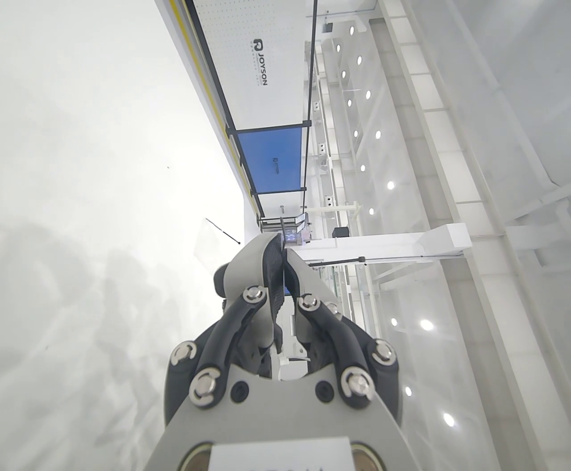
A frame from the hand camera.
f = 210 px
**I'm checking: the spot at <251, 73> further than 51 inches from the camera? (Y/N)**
Y

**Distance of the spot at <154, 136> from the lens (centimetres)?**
26.2 centimetres

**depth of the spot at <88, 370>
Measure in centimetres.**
15.9 centimetres

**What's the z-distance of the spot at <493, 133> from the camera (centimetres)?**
273.9 centimetres

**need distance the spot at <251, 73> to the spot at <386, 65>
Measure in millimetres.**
4399 millimetres

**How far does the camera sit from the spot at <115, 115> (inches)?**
7.9 inches

